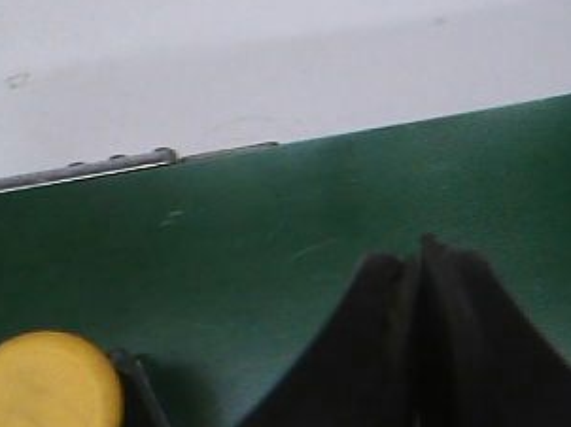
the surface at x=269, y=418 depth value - 7.8 centimeters
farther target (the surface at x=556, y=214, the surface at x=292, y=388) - the surface at x=556, y=214
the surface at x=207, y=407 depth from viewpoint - 29.4 centimeters
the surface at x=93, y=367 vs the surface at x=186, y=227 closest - the surface at x=93, y=367
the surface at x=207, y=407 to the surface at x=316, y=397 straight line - 22.0 centimeters
